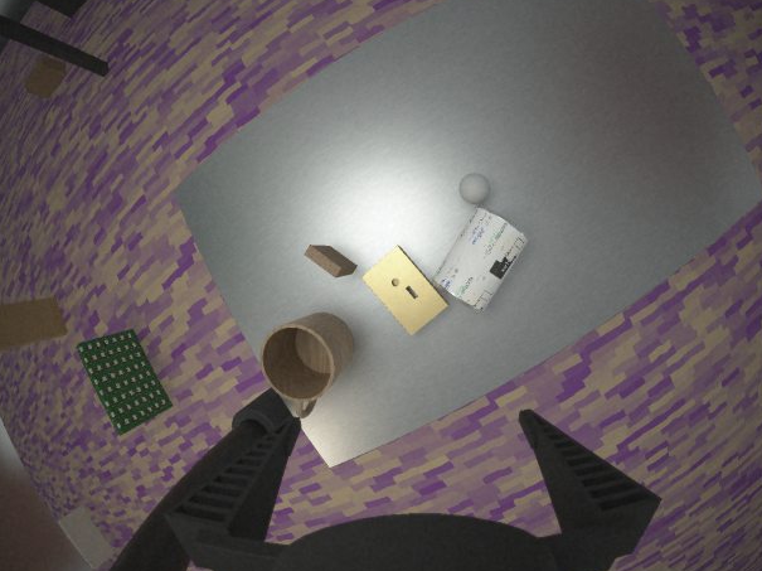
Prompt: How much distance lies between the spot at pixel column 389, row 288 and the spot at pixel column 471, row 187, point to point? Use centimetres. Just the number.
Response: 16

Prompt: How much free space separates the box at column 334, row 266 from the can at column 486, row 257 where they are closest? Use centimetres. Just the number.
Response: 10

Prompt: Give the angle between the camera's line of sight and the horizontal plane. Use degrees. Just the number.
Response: 78

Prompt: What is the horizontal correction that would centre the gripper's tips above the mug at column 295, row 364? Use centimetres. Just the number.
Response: 17

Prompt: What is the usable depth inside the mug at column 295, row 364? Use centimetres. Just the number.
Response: 10

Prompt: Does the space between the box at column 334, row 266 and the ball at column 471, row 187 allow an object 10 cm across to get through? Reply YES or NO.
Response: YES

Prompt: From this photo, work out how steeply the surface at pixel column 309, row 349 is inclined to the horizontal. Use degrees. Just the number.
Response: 0

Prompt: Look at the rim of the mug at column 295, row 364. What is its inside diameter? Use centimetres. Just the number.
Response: 9

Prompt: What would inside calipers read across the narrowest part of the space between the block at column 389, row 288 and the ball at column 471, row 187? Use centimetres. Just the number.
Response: 10

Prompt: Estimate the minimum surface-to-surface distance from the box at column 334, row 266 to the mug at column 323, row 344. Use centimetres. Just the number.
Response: 6

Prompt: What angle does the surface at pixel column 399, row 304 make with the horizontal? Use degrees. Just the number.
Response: 0

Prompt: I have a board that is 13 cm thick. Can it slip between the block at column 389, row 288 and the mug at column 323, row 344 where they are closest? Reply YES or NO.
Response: NO

